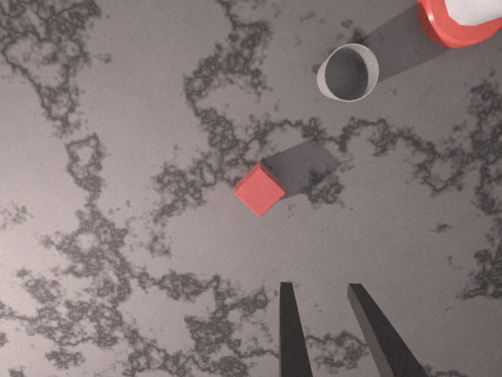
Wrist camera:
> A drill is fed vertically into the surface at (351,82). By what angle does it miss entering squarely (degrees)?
0 degrees
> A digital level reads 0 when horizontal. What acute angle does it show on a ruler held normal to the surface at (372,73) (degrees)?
4 degrees
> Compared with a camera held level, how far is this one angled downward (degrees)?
76 degrees
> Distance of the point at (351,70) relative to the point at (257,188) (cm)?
16.2 cm
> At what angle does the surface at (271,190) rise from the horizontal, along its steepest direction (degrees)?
0 degrees
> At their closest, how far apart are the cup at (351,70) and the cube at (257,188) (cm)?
9.9 cm
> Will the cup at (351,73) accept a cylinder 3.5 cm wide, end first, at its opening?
yes
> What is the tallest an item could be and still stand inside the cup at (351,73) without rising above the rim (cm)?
4.6 cm
